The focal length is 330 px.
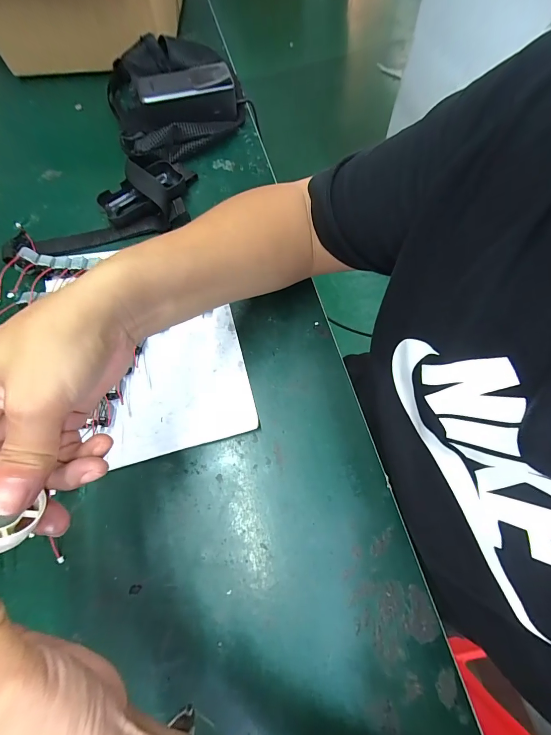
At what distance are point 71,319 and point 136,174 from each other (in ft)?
1.022

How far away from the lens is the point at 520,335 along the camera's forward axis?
0.612 feet

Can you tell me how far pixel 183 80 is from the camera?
468 millimetres

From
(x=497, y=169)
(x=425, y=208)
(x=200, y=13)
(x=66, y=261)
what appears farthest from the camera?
(x=200, y=13)

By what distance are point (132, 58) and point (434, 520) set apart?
28.07 inches

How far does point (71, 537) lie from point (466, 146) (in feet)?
1.402

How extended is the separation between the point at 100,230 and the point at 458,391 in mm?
449

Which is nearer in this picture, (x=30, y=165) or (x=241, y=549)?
(x=241, y=549)

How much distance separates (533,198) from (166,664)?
410 mm

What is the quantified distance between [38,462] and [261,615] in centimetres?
22.4

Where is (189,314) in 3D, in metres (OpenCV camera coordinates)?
(-0.069, -0.043, 0.265)

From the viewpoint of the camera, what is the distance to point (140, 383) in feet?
1.173

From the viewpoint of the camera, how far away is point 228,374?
1.172ft

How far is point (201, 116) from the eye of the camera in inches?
18.73

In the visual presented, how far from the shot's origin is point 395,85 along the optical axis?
1.685m

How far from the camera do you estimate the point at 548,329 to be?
0.172m

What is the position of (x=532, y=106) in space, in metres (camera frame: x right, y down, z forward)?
(0.132, -0.134, 0.170)

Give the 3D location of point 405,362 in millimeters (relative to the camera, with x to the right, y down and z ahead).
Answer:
(117, -5, 297)

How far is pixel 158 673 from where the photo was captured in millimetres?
266

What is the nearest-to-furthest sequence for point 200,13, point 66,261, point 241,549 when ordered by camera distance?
point 241,549 → point 66,261 → point 200,13

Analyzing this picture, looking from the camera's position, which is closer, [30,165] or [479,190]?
[479,190]

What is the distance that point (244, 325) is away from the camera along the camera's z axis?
37.9cm

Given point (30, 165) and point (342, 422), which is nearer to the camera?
point (342, 422)
